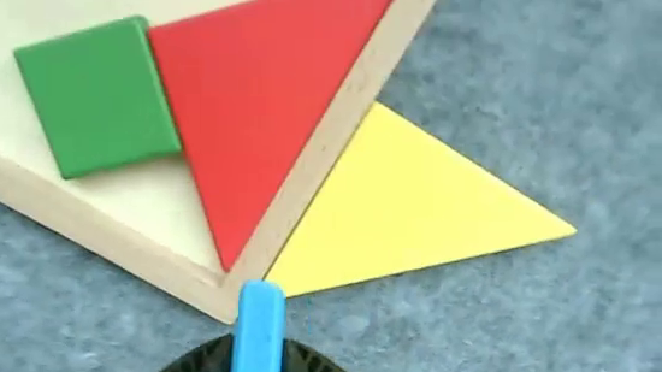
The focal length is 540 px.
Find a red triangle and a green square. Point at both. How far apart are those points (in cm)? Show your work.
Red triangle: pixel (254, 106), depth ~ 14.3 cm
Green square: pixel (99, 95), depth ~ 14.1 cm
Offset across the image ~ 4.0 cm
Depth offset = 14.3 - 14.1 = 0.2 cm
Total distance = sqrt(offset across the image**2 + depth offset**2) = sqrt(4.0**2 + 0.2**2) = 4.0 cm
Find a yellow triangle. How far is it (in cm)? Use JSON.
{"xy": [397, 202], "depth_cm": 15.1}
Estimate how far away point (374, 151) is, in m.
0.146
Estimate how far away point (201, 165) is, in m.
0.148
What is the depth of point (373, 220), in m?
0.152
